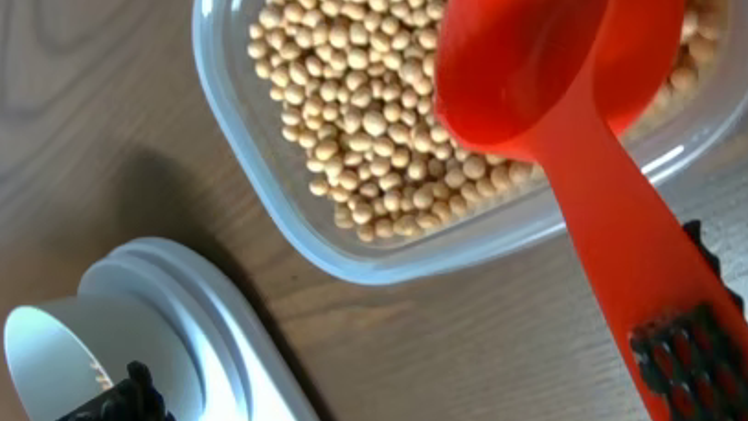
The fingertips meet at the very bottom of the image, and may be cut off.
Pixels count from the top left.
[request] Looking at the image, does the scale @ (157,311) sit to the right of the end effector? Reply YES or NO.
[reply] NO
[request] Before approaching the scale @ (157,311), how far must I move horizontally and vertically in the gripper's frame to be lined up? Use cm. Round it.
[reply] 15 left; 12 down
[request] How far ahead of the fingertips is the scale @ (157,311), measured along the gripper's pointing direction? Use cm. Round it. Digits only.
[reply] 19
